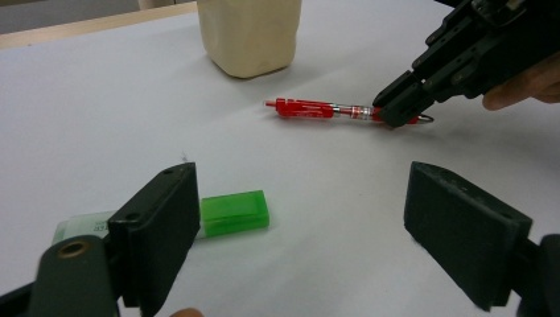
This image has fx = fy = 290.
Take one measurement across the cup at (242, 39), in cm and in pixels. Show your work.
True size ≈ 9.5 cm
Opposite edges: (202, 39), (295, 39)
Size in pixels = 295 − 202 = 93 px
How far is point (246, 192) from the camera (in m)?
0.188
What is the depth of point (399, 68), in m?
0.343
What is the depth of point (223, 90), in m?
0.284
